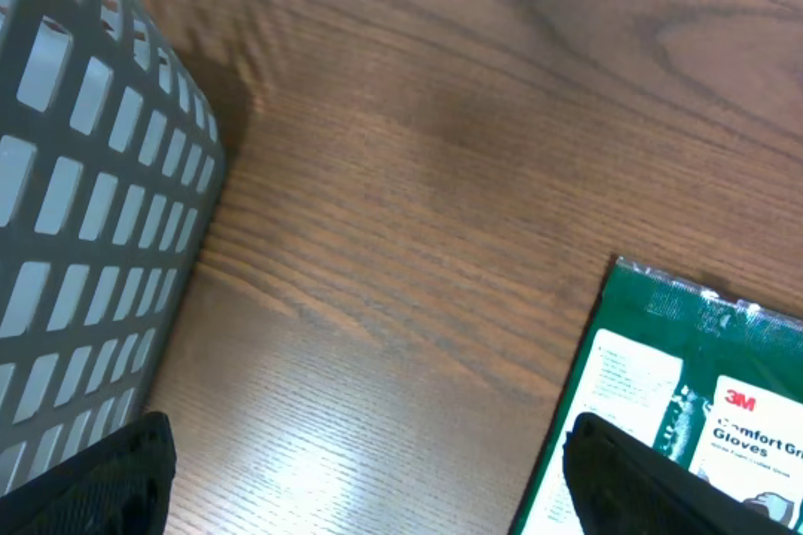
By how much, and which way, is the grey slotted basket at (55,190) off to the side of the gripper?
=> Left by 102 millimetres.
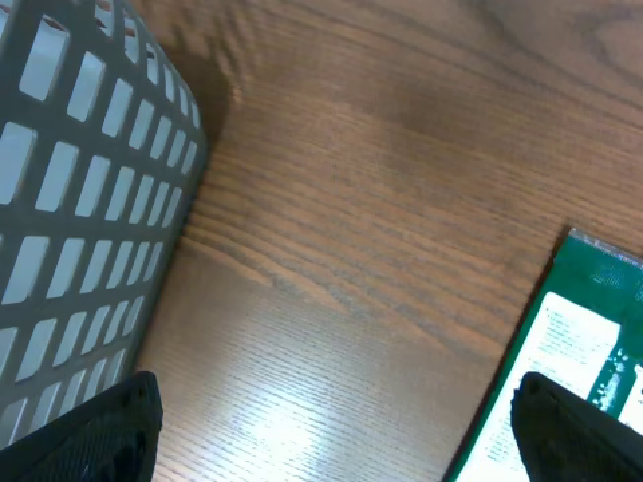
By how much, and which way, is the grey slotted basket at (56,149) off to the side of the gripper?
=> Left by 100 millimetres.
